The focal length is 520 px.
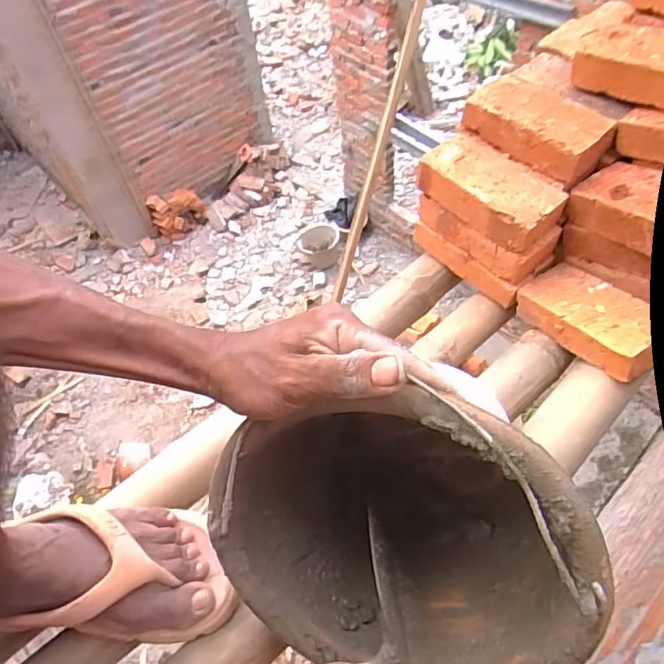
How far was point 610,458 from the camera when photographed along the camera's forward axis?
96.93 inches

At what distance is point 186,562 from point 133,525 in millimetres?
59

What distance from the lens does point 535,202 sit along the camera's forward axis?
573mm

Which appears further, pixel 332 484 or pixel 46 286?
pixel 332 484

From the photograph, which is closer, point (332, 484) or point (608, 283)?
point (332, 484)

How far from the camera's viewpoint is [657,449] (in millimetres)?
2345

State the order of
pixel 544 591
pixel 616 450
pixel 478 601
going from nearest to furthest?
pixel 544 591 < pixel 478 601 < pixel 616 450

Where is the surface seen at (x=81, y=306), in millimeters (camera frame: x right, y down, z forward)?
(-148, -15, 308)

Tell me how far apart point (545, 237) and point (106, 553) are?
55.5 centimetres

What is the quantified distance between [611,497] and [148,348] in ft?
8.237

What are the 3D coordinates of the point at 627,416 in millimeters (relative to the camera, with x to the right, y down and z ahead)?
(1453, 413, 2557)

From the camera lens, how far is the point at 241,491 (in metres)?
0.381

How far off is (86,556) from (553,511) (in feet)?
1.204

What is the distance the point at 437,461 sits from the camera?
48.7cm

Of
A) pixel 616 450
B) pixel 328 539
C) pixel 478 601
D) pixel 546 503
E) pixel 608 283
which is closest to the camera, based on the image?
pixel 546 503

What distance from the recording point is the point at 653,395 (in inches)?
99.86

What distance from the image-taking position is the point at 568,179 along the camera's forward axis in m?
0.586

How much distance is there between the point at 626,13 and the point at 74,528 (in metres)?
0.828

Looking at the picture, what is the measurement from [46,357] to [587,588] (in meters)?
0.341

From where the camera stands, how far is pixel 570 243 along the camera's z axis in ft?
2.061

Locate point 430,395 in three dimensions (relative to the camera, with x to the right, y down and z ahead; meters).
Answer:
(0.054, 0.035, 0.284)

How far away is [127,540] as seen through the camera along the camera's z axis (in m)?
0.441

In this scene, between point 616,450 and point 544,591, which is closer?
point 544,591
